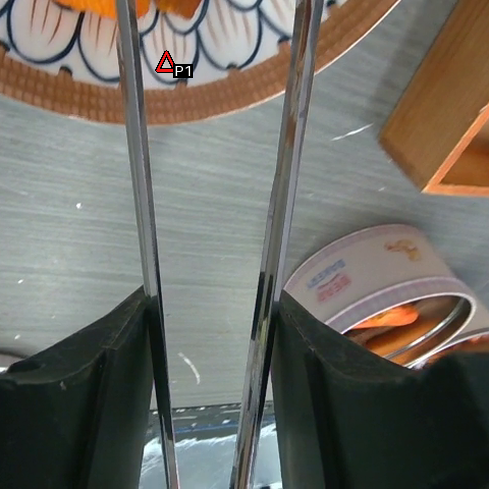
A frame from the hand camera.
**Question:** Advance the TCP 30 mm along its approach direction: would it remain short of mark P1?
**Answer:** Yep.

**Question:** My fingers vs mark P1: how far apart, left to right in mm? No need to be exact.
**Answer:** Centering the tool tip on mark P1 calls for a sideways translation of 18 mm to the left.

